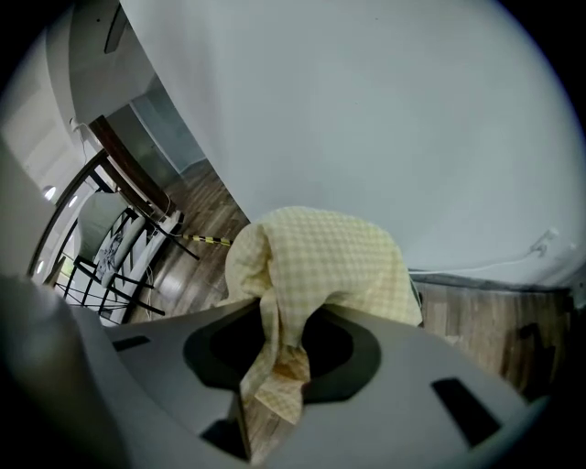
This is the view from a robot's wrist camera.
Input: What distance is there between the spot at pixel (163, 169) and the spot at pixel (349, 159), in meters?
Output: 4.299
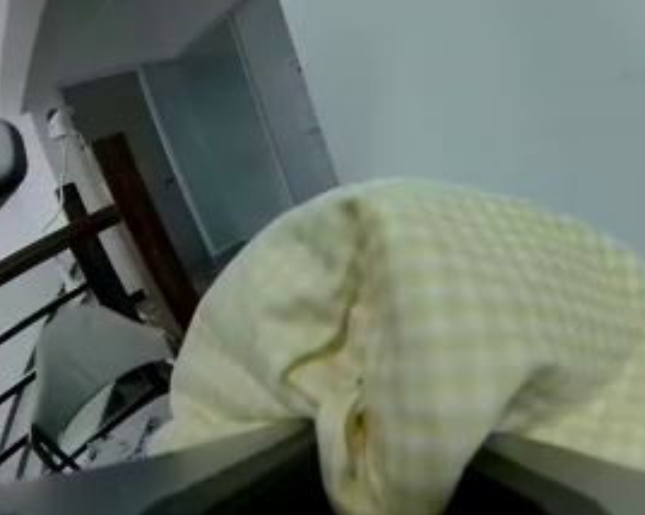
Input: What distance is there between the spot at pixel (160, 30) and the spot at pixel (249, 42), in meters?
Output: 1.281
